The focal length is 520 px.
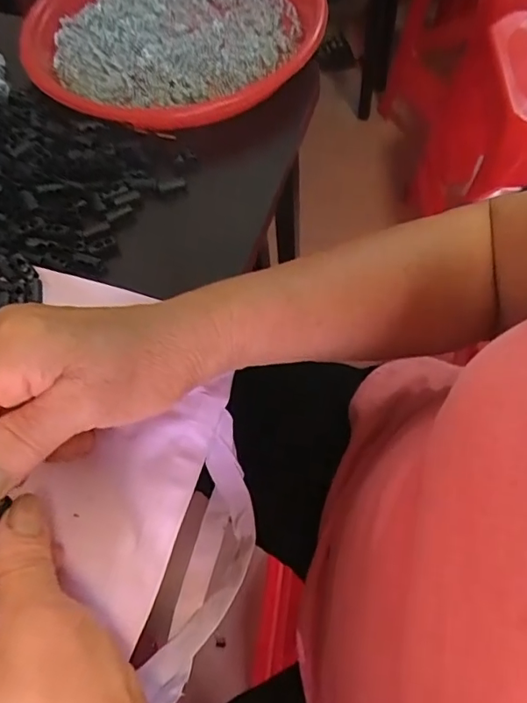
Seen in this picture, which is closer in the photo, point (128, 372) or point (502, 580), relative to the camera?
point (502, 580)

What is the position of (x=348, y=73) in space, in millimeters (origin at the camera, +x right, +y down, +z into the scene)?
(253, -828, 1538)

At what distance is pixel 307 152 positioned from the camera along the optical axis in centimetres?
149.3

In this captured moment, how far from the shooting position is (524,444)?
0.642ft

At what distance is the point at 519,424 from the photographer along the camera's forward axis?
0.659 ft

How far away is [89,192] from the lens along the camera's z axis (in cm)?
35.0

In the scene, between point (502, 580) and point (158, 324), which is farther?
point (158, 324)

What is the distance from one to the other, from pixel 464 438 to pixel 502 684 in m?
0.092

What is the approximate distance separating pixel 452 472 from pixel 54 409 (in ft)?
0.550

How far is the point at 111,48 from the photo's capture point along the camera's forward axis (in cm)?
41.4

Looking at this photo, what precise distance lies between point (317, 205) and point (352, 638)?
60.24 inches

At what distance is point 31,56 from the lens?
38.5cm

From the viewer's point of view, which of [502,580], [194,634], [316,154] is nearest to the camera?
[502,580]

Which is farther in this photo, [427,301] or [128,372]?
[427,301]

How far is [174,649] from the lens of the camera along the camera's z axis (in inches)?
12.73

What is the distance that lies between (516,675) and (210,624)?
0.701 feet

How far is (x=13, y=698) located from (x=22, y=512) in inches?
2.90

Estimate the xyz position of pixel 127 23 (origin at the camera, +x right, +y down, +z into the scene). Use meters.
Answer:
(-0.110, -0.267, 0.422)

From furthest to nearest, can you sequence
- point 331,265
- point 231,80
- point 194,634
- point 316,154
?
point 316,154 > point 231,80 > point 194,634 > point 331,265

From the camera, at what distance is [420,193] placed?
161.1 centimetres

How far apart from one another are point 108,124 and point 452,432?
30.8 centimetres

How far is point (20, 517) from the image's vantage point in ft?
0.724

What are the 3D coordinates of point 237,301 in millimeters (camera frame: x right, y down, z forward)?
(-13, -25, 255)
